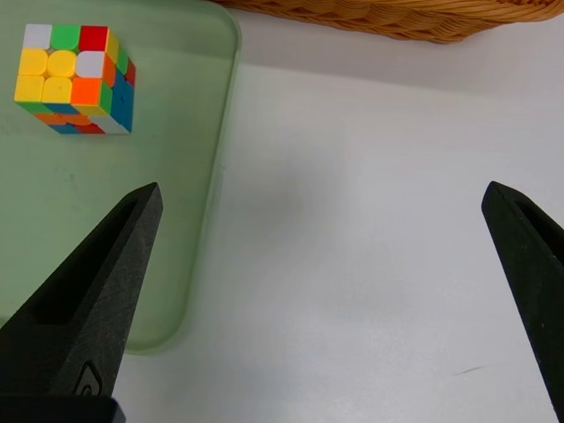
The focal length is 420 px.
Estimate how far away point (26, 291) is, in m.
0.300
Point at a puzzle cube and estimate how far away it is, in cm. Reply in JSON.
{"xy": [77, 69], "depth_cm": 26.9}
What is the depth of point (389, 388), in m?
0.290
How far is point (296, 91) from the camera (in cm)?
33.0
